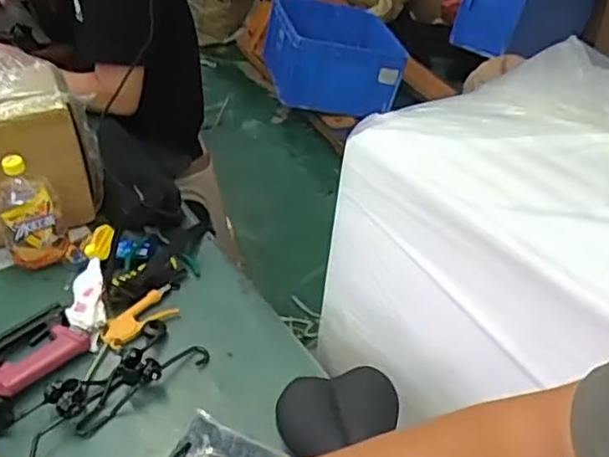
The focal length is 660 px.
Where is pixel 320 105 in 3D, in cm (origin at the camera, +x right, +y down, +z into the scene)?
(6.8, -50.8, 272.3)

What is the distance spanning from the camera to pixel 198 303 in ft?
3.54

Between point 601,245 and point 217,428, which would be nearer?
point 601,245

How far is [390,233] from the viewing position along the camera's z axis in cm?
94.5

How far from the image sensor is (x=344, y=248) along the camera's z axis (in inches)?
41.74

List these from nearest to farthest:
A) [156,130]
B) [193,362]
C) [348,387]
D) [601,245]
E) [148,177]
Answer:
1. [601,245]
2. [348,387]
3. [193,362]
4. [148,177]
5. [156,130]

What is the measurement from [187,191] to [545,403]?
152.4cm

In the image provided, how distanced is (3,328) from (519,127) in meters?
0.84

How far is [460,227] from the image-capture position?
31.94 inches

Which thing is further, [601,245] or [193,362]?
[193,362]

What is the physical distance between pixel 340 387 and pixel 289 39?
210.7 cm

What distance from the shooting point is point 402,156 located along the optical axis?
88.5cm

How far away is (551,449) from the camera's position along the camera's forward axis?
1.315 feet

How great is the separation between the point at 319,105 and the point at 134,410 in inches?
77.66

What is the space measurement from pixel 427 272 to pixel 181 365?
38.9 cm

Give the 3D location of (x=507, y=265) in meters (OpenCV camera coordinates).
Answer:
(0.240, 0.044, 0.773)

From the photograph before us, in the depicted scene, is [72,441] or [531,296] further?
[72,441]

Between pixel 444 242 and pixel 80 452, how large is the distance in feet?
1.81

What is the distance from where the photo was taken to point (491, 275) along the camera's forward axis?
0.80 metres

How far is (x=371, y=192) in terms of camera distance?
953mm

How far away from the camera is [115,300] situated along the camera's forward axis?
1.06 meters

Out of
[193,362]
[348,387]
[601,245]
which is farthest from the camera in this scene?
[193,362]

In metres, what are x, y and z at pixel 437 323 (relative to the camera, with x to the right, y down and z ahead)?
(0.187, 0.133, 0.919)
